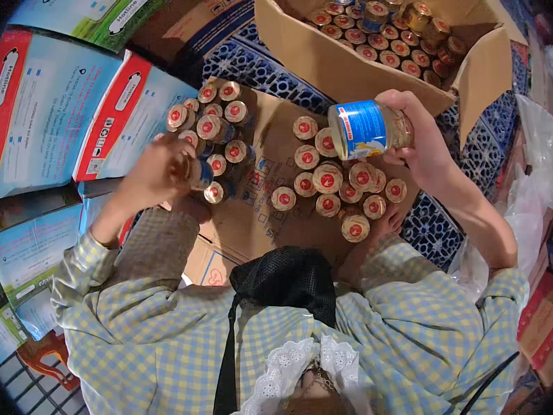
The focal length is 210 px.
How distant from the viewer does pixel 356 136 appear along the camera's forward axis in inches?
6.06

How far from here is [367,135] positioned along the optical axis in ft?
0.499

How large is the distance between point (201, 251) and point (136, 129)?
1.196 ft

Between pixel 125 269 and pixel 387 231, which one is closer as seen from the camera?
pixel 125 269

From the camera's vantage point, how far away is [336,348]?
183 millimetres

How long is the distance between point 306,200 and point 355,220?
6.69 inches

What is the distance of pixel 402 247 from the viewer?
0.296 metres

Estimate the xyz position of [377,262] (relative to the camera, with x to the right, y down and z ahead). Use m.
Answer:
(0.179, 0.097, 0.337)

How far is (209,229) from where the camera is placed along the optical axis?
0.534 metres

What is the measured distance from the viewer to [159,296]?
235 mm

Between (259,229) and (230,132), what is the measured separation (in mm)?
235

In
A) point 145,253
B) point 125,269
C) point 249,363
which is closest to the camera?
point 249,363

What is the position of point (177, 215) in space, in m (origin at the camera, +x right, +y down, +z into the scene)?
(-0.211, 0.018, 0.419)

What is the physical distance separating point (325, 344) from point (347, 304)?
11.3 cm

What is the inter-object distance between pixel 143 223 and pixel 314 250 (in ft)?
1.131

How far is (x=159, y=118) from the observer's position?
41.4 cm

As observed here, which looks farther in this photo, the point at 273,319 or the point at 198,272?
the point at 198,272

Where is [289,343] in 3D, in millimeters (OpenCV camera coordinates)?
(15, 154, 205)

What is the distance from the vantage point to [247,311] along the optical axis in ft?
0.982

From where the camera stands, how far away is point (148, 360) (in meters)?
0.153

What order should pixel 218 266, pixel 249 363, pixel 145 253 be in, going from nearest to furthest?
pixel 249 363
pixel 145 253
pixel 218 266

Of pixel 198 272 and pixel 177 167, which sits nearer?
pixel 177 167

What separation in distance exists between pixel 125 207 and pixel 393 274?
404 millimetres
